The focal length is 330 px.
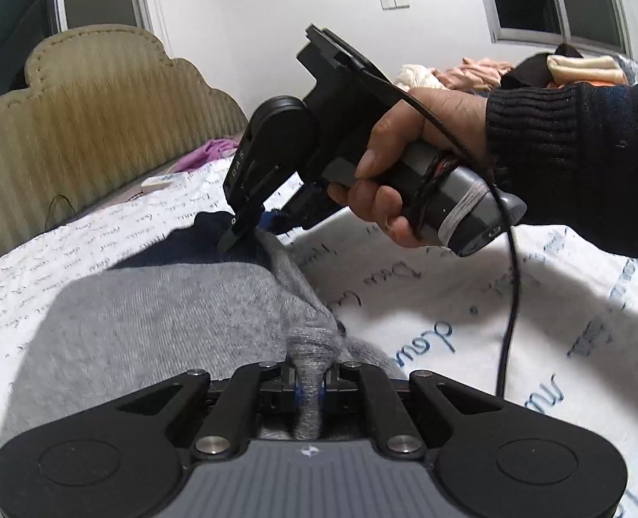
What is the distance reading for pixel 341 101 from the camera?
0.18 m

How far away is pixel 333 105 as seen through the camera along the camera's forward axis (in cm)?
18.1

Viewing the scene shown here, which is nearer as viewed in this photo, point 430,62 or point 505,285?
point 505,285

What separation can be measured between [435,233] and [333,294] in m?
0.08

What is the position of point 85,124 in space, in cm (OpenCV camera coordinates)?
(-88.7, -52.9, 93.6)

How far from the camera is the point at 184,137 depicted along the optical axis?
4.908 ft

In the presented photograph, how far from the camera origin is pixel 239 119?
1975 millimetres

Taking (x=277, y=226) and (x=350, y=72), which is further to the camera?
(x=277, y=226)

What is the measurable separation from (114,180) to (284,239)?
3.869 ft

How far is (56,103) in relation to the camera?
2.596 ft

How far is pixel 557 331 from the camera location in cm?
13.4

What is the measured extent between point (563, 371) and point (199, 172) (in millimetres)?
704

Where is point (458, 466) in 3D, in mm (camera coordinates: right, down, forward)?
(27, 39, 49)

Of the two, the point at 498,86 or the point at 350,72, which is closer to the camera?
the point at 350,72

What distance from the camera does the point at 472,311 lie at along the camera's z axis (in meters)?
0.16

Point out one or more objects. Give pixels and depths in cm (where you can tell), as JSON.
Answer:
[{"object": "small grey knit garment", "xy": [160, 316]}, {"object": "purple cloth", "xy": [215, 151], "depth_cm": 95.9}, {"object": "padded olive headboard", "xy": [95, 125], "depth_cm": 98.2}, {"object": "white bed cover", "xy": [465, 321], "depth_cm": 15.6}]

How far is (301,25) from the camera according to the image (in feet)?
5.37

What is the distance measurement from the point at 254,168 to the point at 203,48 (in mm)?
1963
